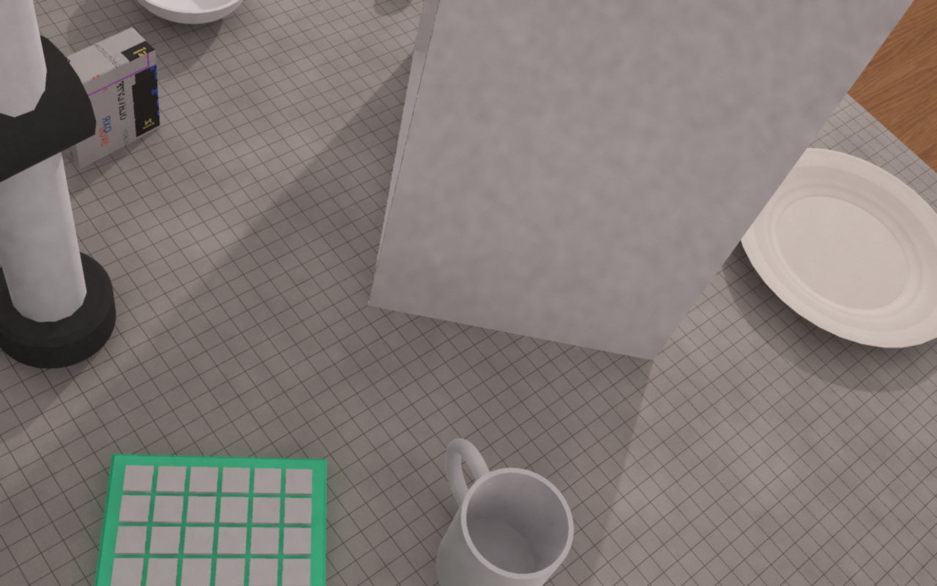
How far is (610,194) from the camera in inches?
23.82

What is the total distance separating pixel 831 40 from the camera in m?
0.50

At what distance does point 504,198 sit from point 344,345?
0.17 meters

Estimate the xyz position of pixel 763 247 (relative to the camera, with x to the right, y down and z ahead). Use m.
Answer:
(0.240, -0.037, 0.823)

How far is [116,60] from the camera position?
69.6cm

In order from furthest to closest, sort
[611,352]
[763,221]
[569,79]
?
[763,221]
[611,352]
[569,79]

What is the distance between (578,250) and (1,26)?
1.173 feet

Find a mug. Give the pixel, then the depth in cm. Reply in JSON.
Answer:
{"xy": [501, 525], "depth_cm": 65.1}

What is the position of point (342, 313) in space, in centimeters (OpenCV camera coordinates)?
(-8.9, 1.4, 71.9)

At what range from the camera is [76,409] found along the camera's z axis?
2.095 feet

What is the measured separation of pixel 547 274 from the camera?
0.68m

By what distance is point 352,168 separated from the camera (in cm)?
79.4

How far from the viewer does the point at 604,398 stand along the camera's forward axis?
2.380 ft

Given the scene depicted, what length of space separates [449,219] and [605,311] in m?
0.14

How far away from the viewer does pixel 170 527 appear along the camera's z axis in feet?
1.95

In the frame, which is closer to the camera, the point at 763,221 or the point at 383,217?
the point at 383,217

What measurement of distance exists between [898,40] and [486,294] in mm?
2342

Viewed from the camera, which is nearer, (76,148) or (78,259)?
(78,259)

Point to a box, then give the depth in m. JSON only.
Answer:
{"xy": [117, 94], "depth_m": 0.712}
